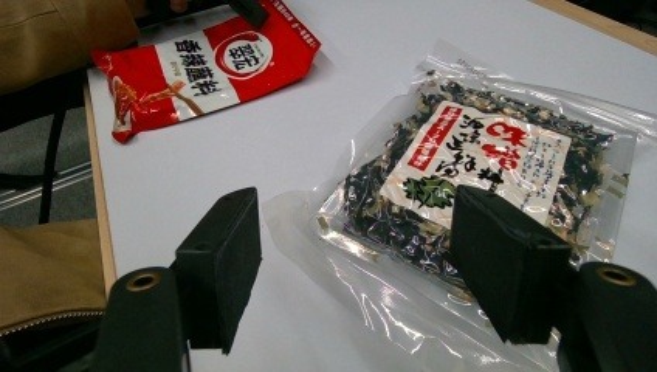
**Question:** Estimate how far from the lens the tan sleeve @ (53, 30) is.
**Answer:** 33.7 centimeters

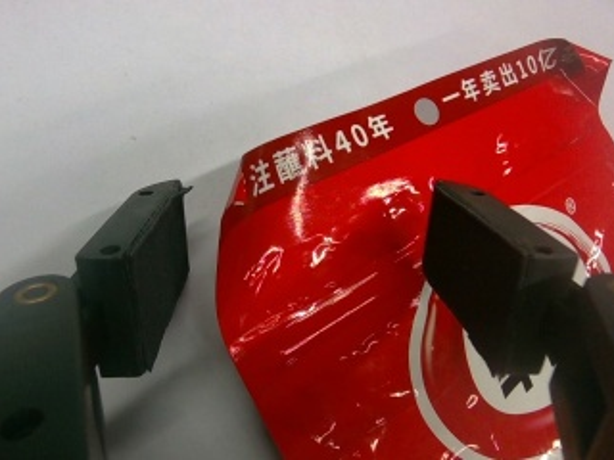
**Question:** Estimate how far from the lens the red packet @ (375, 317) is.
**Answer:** 10.1 centimeters

